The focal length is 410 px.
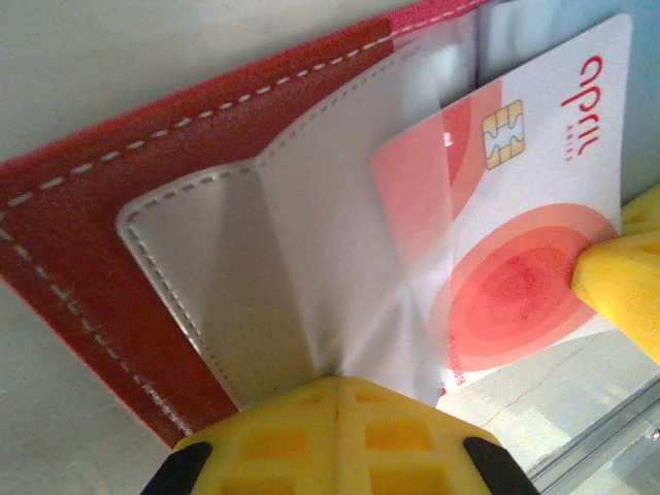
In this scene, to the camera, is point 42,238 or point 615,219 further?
point 615,219

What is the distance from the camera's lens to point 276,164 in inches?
2.41

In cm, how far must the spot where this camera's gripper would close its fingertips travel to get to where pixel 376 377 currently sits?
1.0

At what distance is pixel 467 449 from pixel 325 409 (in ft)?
0.08

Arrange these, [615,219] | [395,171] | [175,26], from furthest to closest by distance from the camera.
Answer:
[615,219], [395,171], [175,26]

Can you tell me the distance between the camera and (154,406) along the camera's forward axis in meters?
0.07

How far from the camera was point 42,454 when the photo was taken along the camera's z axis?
67 mm

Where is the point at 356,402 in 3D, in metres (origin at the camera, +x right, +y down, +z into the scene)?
(0.005, 0.029, 0.075)

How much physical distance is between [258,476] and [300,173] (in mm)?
45

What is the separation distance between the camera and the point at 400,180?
0.07m

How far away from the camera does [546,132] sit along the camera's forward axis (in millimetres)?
80

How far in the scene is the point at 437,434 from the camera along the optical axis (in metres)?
0.07

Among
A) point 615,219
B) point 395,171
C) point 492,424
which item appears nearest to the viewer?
point 395,171

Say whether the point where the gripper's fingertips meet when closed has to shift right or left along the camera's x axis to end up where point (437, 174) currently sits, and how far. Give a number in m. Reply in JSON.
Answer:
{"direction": "right", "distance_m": 0.018}

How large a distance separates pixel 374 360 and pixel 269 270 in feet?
0.12

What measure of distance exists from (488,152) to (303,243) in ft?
0.13

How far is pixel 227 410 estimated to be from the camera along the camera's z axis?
8.0 cm

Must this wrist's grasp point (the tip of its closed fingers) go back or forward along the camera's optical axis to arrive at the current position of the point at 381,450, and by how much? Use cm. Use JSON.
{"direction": "back", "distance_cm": 2.1}

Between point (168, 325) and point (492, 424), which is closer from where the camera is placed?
point (168, 325)

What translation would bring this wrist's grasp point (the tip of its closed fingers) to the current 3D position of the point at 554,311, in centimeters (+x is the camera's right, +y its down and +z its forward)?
(6.2, -1.6, 2.1)

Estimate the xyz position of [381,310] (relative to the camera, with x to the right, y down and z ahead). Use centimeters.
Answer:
(1.1, 1.4, 8.6)

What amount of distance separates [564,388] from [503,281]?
11.2 cm

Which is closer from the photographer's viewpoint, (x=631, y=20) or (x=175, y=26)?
(x=175, y=26)

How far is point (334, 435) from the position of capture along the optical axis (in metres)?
0.07

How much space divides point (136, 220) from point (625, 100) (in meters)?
0.10

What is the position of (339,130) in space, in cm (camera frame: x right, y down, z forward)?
(0.1, -1.8, 6.3)

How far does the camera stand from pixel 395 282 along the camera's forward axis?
0.278 feet
